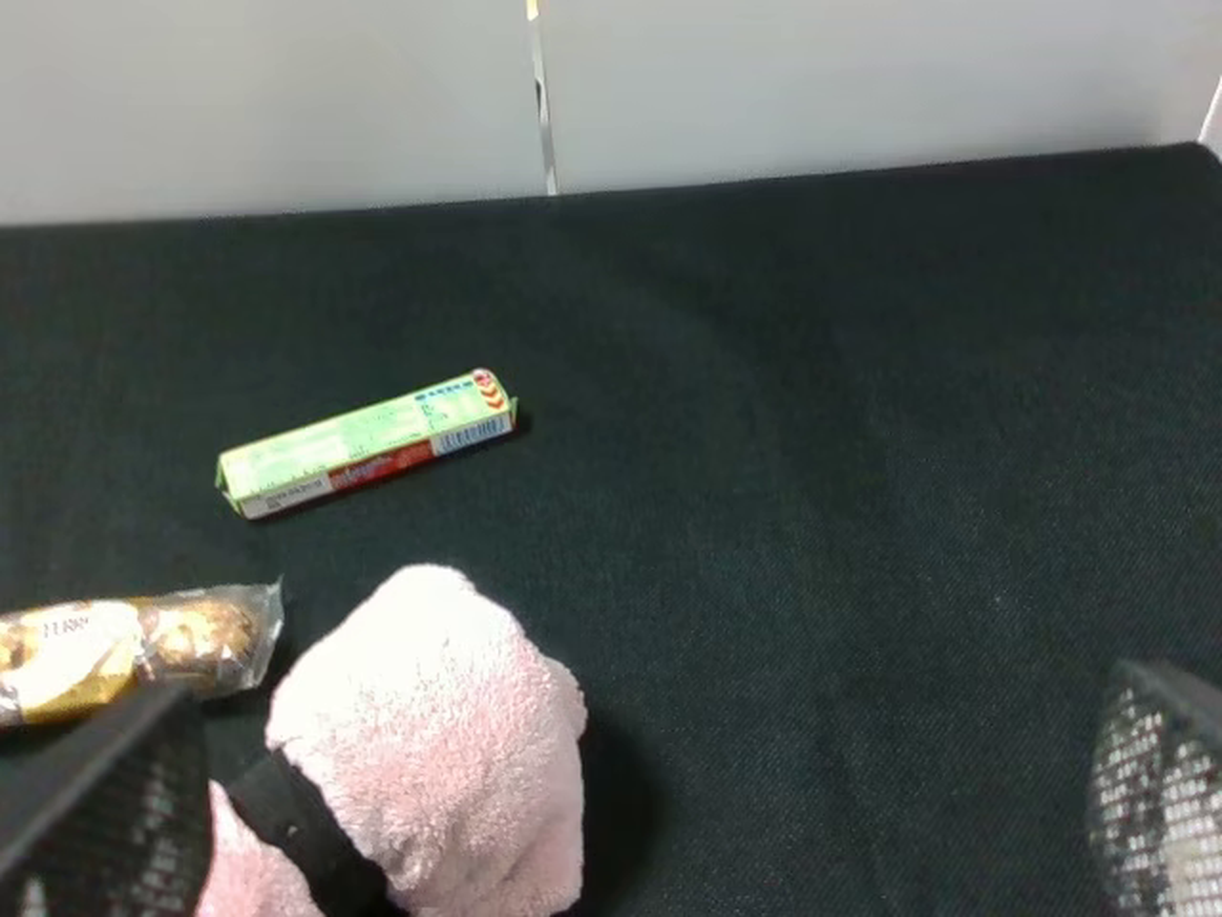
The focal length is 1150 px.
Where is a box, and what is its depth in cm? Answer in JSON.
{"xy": [363, 446], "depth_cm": 51.4}
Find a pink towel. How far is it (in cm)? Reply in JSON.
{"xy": [430, 755], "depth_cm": 34.8}
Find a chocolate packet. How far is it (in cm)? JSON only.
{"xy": [125, 650], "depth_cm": 43.2}
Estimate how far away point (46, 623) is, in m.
0.440
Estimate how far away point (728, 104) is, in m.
0.656
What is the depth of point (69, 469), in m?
0.540
